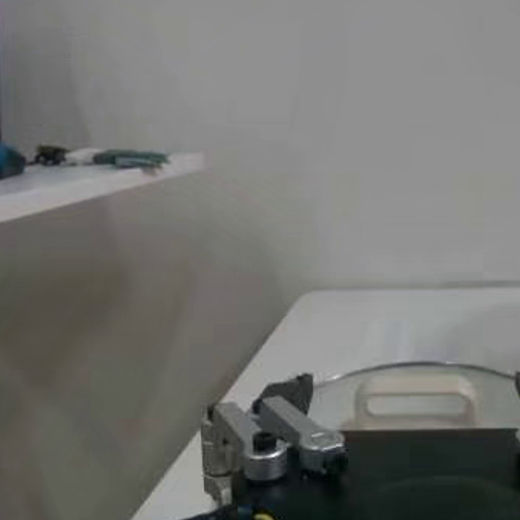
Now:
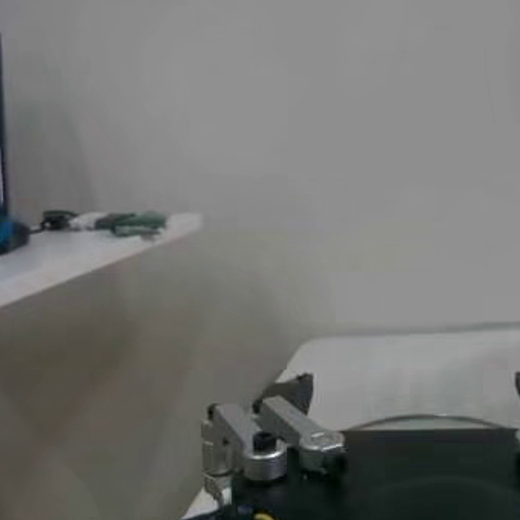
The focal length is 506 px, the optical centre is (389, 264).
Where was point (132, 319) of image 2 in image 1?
[127, 265]
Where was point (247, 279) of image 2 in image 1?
[246, 228]
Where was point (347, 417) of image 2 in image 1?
[347, 363]
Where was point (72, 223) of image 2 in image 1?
[68, 157]
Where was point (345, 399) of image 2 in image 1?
[345, 346]
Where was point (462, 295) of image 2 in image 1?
[464, 251]
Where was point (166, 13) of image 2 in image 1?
out of view
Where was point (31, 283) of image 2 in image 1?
[29, 202]
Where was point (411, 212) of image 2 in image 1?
[417, 164]
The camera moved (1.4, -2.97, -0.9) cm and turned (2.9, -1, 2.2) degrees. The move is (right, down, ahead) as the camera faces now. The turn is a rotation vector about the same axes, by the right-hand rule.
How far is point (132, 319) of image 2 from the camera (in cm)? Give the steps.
Same point in image 1: (127, 265)
Lens distortion: small
With the camera's turn undone = (127, 265) rotated by (-2.9, 1, -2.2) degrees = (138, 300)
Disparity in y = 300 - 319 = -19 px
Pixels from centre = 300 - 264 = 36 px
Depth = (focal length * move down - pixels from centre * move ahead) / disparity = (506 * (-2.97) - 36 * (-0.9)) / (-19) = (-1502.82 - (-32.4)) / (-19) = -1470.42 / (-19) = 77.4 cm
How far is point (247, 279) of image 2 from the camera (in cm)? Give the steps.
Same point in image 1: (246, 228)
Lens distortion: small
With the camera's turn undone = (246, 228) rotated by (-2.9, 1, -2.2) degrees = (255, 259)
Disparity in y = 259 - 279 = -20 px
Pixels from centre = 259 - 264 = -5 px
Depth = (focal length * move down - pixels from centre * move ahead) / disparity = (506 * (-2.97) - (-5) * (-0.9)) / (-20) = (-1502.82 - 4.5) / (-20) = -1507.32 / (-20) = 75.4 cm
